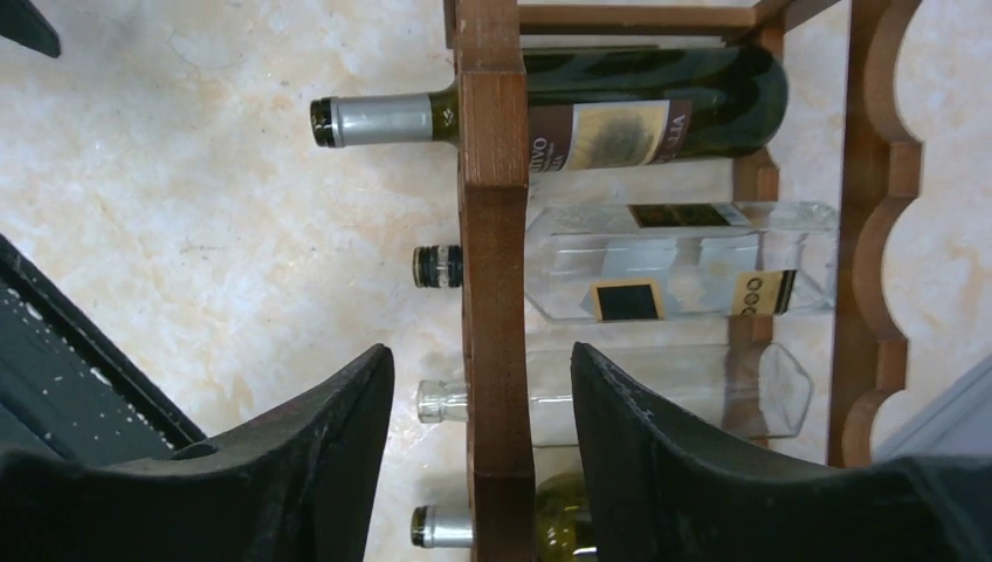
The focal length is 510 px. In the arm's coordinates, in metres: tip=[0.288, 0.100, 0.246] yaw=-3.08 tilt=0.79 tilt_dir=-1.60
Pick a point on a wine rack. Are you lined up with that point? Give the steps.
Wine rack: at (489, 293)
Going straight down, the gripper lands at: (482, 354)
Gap right in the image ≈ 0.000 m
Gap up in the image ≈ 0.019 m
Image right, in the arm's axes = (cos(yaw), sin(yaw)) = (cos(-3.08), sin(-3.08)) = (-0.998, -0.062)
Image up, in the arm's axes = (-sin(yaw), cos(yaw)) = (0.062, -0.998)
Move = gap right · image right + gap up · image up = 0.000 · (-0.998, -0.062) + 0.019 · (0.062, -0.998) = (0.001, -0.019) m
Goal = tip + move = (0.288, 0.100) + (0.001, -0.019) = (0.289, 0.081) m
Length of the move = √(0.001² + (-0.019)²) = 0.019 m
Lined up (within 0.02 m)? 0.019 < 0.02, so yes
